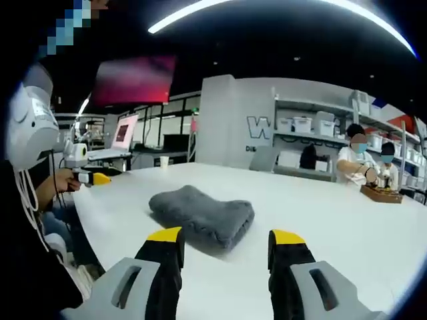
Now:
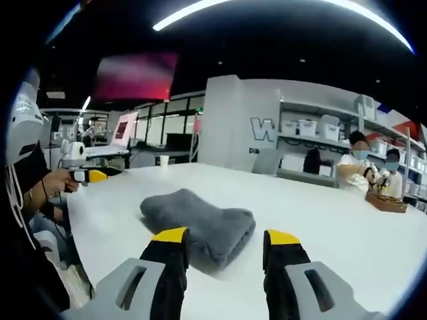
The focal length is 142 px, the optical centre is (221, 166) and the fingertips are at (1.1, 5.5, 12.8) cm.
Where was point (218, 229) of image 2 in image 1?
[222, 218]
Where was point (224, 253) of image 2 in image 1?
[228, 237]
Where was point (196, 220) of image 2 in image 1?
[202, 212]
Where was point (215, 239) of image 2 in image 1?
[220, 226]
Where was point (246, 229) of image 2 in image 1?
[246, 218]
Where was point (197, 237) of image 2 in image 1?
[205, 224]
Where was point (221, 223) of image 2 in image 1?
[224, 213]
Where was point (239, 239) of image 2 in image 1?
[240, 226]
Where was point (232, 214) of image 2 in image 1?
[234, 205]
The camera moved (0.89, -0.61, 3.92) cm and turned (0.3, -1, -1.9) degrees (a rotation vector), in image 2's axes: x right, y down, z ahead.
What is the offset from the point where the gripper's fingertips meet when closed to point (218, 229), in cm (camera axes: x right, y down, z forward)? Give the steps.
Same point in image 1: (222, 218)
Lens distortion: too large to triangulate
Depth by eye: about 25.2 cm
Right of the camera: about -0.7 cm
Down from the camera: about 12.0 cm
From the fingertips = (right, down, depth) - fingertips = (-0.7, 12.0, 25.2) - (1.1, 5.5, 12.8) = (-1.8, 6.5, 12.4) cm
Between the fingers? no
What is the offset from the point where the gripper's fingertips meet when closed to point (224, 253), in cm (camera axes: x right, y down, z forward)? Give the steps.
Same point in image 1: (228, 237)
Lens distortion: too large to triangulate
Depth by eye: about 18.5 cm
Right of the camera: about 0.4 cm
Down from the camera: about 13.2 cm
From the fingertips = (right, down, depth) - fingertips = (0.4, 13.2, 18.5) - (1.1, 5.5, 12.8) = (-0.7, 7.7, 5.7) cm
Between the fingers? no
